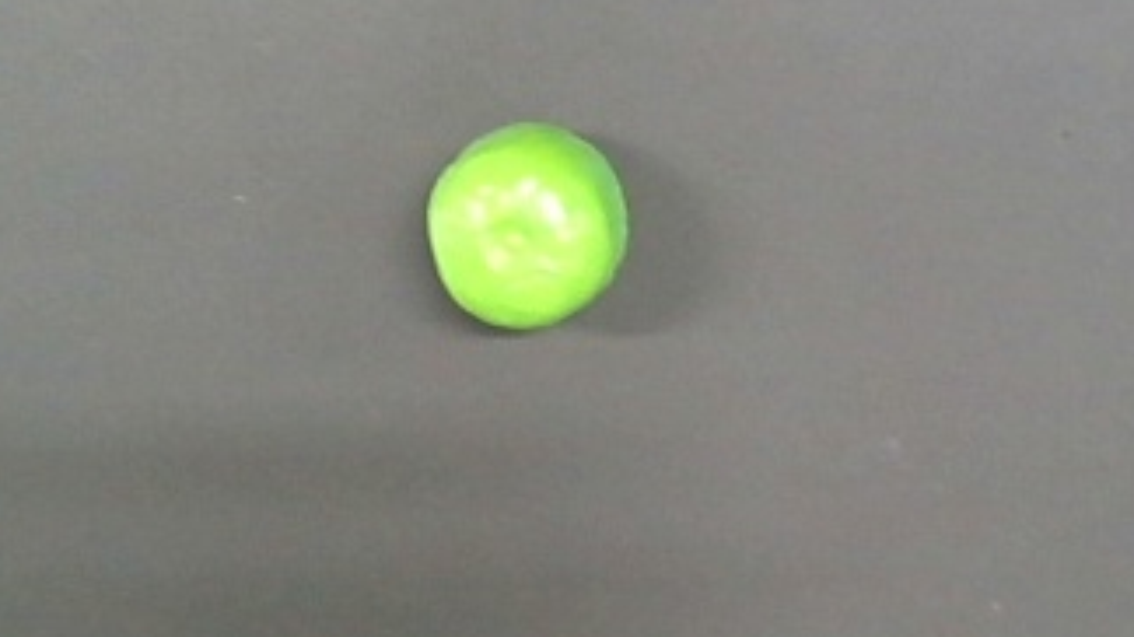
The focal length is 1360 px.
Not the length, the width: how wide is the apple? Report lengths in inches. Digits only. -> 3.0
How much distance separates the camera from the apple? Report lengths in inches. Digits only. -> 19.4
